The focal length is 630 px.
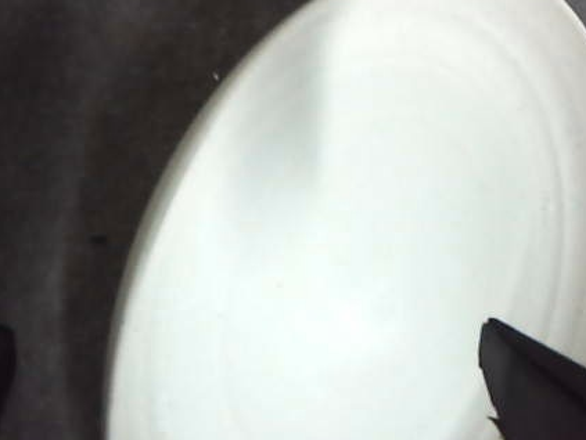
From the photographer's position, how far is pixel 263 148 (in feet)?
0.51

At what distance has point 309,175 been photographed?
0.17 m

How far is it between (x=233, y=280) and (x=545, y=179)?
0.13 metres

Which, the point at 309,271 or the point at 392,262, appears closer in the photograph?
the point at 309,271

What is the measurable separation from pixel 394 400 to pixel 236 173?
102 mm

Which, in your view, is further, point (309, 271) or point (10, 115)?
point (309, 271)

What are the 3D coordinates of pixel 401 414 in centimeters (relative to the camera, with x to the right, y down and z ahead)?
(3.5, 6.4, 21.4)

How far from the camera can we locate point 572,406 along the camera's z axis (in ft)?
0.31

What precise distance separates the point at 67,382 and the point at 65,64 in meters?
0.07

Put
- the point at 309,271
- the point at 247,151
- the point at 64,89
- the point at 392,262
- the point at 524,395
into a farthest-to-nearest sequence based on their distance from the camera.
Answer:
the point at 392,262 > the point at 309,271 > the point at 247,151 > the point at 64,89 > the point at 524,395

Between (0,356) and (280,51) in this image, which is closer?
(0,356)

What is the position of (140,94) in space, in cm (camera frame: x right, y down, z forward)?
(-3.5, -2.9, 14.0)

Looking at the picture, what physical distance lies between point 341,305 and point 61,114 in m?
0.10

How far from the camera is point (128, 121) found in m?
0.14

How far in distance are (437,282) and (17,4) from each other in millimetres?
154

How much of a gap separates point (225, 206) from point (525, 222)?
0.415 feet

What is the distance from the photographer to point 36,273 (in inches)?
5.27

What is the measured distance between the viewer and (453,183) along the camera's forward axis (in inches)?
8.10

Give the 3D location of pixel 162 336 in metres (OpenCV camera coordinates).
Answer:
(-0.030, 0.027, 0.144)

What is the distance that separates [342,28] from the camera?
0.16 meters

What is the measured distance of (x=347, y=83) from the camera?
166 mm

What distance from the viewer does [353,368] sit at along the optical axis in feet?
0.64

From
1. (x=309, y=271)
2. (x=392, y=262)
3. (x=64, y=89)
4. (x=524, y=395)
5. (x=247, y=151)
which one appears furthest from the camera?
(x=392, y=262)
